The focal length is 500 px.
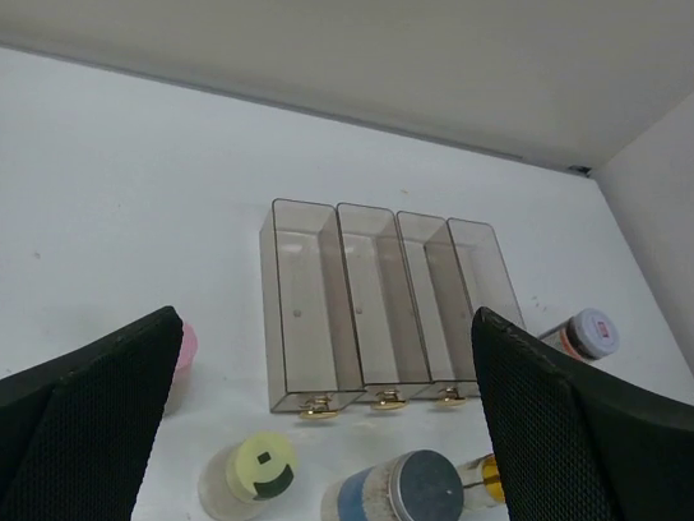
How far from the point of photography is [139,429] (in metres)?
0.119

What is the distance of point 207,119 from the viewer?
25.76 inches

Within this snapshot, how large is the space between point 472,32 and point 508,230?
30.3 centimetres

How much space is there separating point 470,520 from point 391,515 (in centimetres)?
20.6

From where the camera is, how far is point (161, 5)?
59.5 cm

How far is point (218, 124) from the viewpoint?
2.163ft

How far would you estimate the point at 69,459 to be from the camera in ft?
0.294

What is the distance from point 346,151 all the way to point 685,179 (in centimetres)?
61.3

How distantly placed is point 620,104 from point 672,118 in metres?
0.120

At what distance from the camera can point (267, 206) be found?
62.4 centimetres

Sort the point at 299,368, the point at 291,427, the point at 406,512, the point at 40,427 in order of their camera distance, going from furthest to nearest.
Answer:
the point at 299,368, the point at 291,427, the point at 406,512, the point at 40,427

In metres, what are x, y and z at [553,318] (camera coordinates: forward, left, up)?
(0.741, -0.304, -0.086)

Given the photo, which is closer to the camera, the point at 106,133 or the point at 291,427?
the point at 291,427

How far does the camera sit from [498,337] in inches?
4.74

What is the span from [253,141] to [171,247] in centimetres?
20.5

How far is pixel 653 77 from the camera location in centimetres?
82.5

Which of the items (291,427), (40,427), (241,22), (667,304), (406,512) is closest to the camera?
(40,427)

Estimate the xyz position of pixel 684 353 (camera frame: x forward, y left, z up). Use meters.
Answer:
(0.853, -0.576, -0.158)

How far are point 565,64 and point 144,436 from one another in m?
0.832

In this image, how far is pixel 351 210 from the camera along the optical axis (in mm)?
617

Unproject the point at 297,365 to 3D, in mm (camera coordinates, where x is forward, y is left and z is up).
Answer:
(532, 52, -111)

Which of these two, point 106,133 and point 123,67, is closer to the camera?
point 106,133

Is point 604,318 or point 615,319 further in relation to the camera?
point 615,319
